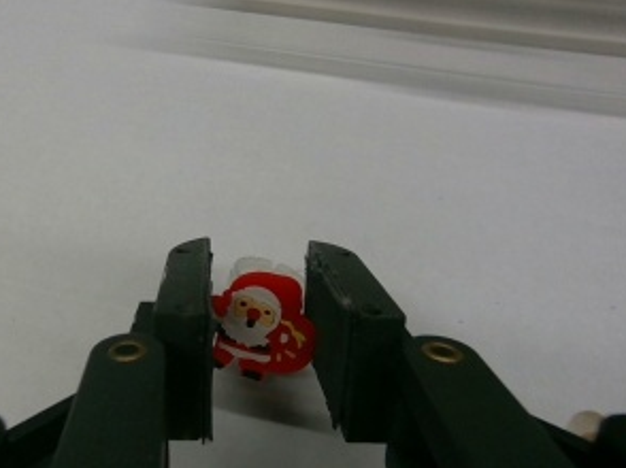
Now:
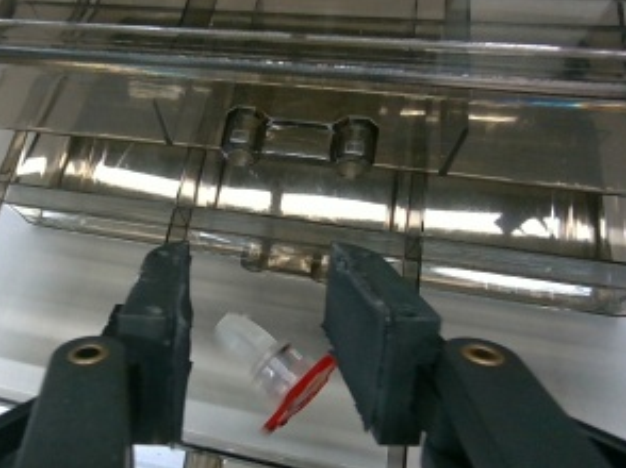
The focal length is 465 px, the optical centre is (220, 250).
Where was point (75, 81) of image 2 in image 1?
out of view
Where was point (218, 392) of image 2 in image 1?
[402, 28]
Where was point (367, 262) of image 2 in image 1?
on the gripper
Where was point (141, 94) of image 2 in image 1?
out of view
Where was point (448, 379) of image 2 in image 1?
on the gripper
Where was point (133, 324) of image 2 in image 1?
on the gripper
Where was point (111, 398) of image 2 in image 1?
on the gripper
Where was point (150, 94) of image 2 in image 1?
out of view
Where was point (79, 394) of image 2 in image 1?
on the gripper
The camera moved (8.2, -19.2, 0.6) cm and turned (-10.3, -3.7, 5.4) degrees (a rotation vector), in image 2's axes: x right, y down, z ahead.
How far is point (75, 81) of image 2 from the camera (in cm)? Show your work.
Match in image 1: out of view, so can't triangulate
Depth by eye: about 11.2 cm
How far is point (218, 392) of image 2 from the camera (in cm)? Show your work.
Match in image 1: (402, 28)
Lens distortion: small
With the camera's turn undone = (402, 28) rotated by (10.3, 3.7, -5.4) degrees = (432, -115)
Disparity in y = -115 - 392 = -507 px
Pixels from centre = -115 - 250 = -365 px
Depth = (focal length * move down - pixels from centre * move ahead) / disparity = (465 * (-19.2) - (-365) * 0.6) / (-507) = (-8928 - (-219)) / (-507) = -8709 / (-507) = 17.2 cm
